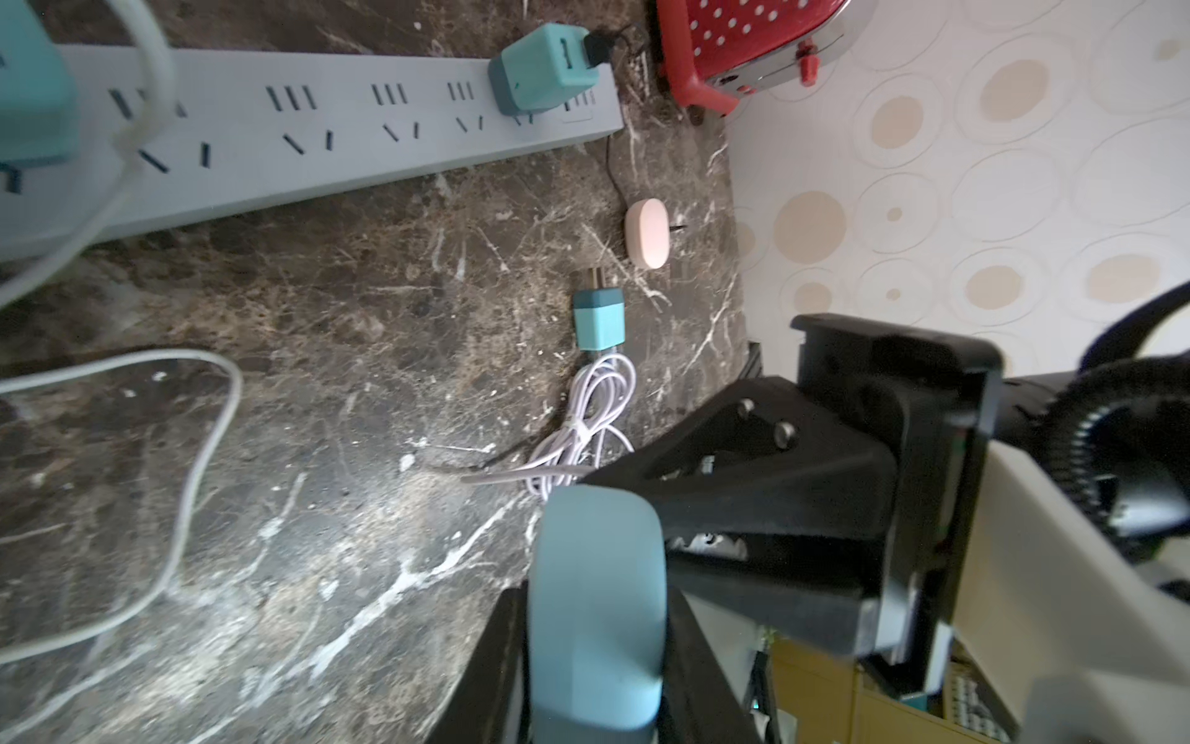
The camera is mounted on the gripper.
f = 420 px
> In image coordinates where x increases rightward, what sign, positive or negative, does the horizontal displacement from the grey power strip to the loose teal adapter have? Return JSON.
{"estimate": "positive"}
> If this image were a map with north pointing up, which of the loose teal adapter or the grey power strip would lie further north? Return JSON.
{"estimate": "the grey power strip"}
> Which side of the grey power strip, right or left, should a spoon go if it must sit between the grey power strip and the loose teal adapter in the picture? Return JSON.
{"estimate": "right"}
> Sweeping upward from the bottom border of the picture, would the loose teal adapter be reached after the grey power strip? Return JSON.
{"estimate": "no"}
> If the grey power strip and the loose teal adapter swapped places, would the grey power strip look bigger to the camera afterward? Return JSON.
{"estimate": "no"}
